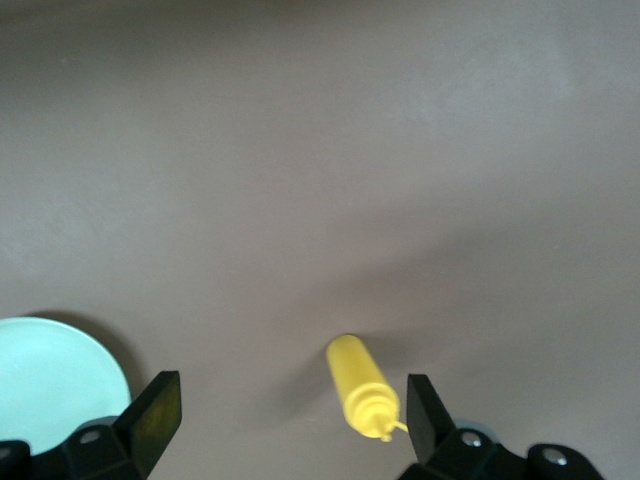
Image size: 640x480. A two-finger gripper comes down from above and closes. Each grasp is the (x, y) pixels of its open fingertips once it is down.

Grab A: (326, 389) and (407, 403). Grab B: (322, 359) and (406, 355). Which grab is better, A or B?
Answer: A

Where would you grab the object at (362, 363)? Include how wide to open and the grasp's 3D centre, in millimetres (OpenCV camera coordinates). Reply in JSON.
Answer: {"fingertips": [[333, 416], [400, 382]], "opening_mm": 68, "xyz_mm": [41, 144, 353]}

